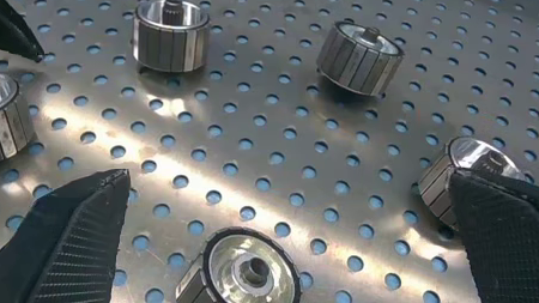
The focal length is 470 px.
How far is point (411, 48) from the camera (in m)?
0.305
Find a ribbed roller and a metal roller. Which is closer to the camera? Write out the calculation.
Ribbed roller: at (358, 59), depth ≈ 24.0 cm
Metal roller: at (238, 291), depth ≈ 15.8 cm
Depths: 15.8 < 24.0
Closer to the camera: metal roller
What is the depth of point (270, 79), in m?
0.269
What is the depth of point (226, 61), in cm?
27.4
